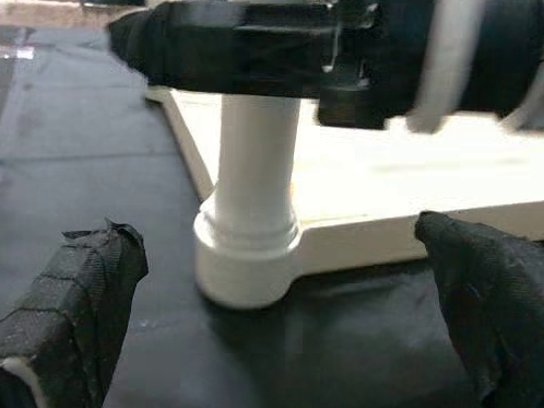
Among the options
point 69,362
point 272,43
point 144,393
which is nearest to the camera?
point 69,362

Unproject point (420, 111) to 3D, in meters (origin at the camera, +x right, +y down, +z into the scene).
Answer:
(0.045, -0.028, 0.137)

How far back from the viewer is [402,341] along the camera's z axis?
0.699 feet

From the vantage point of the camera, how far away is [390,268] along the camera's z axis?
0.259 m

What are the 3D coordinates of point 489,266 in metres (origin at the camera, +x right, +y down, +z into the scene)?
(0.038, 0.011, 0.079)

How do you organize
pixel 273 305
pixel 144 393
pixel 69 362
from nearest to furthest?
pixel 69 362 → pixel 144 393 → pixel 273 305

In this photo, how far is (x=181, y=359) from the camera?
188 millimetres

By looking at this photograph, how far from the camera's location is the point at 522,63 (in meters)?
0.126

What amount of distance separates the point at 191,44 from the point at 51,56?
55.4 cm

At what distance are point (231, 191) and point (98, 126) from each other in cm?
25.0

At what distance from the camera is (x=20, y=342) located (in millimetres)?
59

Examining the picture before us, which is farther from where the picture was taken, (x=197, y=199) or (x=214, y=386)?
(x=197, y=199)

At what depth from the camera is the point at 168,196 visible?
0.999 feet

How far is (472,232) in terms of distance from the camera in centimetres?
8.8

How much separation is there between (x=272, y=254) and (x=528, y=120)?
0.114 metres

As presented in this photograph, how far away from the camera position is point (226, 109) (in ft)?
0.582

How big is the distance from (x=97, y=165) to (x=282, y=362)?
0.215 m

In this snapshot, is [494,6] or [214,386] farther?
[214,386]

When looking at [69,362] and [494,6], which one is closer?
[69,362]

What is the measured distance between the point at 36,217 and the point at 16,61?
0.376m

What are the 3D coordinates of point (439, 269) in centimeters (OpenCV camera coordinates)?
(3.6, 1.4, 9.8)

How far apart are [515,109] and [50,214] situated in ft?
0.816

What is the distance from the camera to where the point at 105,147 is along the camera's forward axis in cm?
35.9
